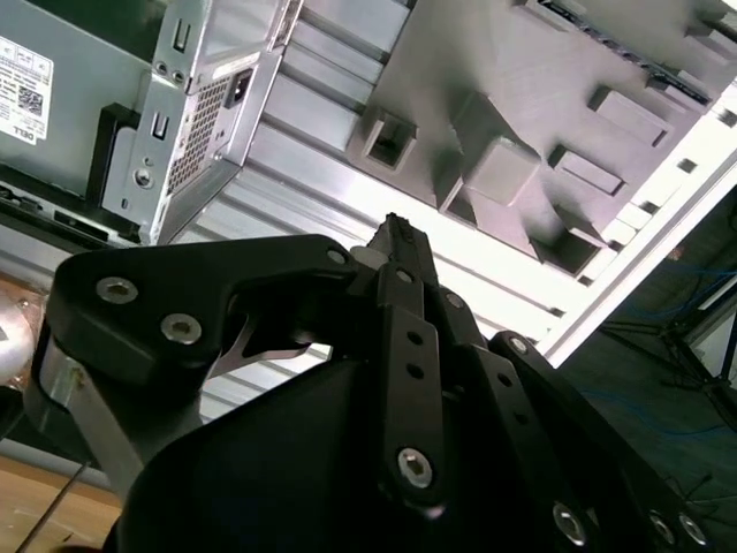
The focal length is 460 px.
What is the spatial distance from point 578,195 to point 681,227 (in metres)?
0.096

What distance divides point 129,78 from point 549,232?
31.7 centimetres

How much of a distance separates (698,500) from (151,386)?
239.6cm

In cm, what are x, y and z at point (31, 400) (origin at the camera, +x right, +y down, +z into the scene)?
(-6.5, 2.5, 8.7)

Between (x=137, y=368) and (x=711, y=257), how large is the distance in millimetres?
1547

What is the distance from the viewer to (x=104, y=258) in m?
0.082

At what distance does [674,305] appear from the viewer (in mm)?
1339

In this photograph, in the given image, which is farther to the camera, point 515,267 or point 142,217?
point 515,267

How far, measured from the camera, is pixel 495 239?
38.9 centimetres

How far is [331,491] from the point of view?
64 mm

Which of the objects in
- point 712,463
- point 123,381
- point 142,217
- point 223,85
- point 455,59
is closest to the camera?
point 123,381

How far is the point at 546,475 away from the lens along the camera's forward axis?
74 mm

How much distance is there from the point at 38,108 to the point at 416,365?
8.47 inches

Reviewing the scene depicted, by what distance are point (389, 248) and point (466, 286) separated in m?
0.283

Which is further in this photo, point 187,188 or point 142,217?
point 187,188

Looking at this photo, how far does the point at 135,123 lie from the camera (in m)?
0.194

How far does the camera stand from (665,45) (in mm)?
302

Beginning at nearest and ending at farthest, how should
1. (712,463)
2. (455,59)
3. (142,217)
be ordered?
(142,217)
(455,59)
(712,463)

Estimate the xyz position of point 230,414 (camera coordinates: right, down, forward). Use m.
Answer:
(-0.021, 0.022, 0.070)

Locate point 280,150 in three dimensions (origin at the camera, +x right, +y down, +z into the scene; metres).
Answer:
(-0.069, -0.098, 0.364)

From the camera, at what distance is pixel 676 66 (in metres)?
0.308

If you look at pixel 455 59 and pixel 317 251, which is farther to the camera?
pixel 455 59

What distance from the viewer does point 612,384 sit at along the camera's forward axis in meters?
1.521
